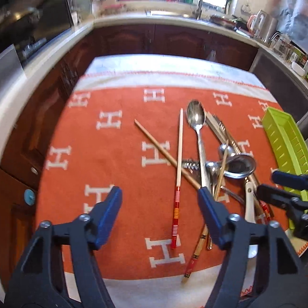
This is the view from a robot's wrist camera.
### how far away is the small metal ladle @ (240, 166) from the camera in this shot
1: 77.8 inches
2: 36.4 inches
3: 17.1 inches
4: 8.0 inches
4

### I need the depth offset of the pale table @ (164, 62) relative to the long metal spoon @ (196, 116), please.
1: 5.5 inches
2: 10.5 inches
1

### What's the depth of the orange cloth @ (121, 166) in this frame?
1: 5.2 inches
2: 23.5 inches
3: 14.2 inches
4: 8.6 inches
4

